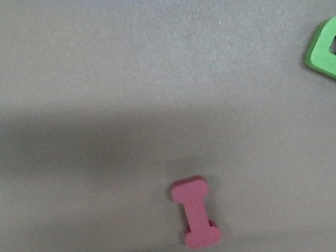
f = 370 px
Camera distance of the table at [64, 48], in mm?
Around 164 mm.
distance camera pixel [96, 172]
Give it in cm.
Around 16.9 cm.
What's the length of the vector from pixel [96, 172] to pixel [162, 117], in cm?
Around 4.0 cm.
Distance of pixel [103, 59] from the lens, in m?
Around 0.165 m.
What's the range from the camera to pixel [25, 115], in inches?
Around 6.5 in.
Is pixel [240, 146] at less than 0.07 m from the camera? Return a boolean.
False
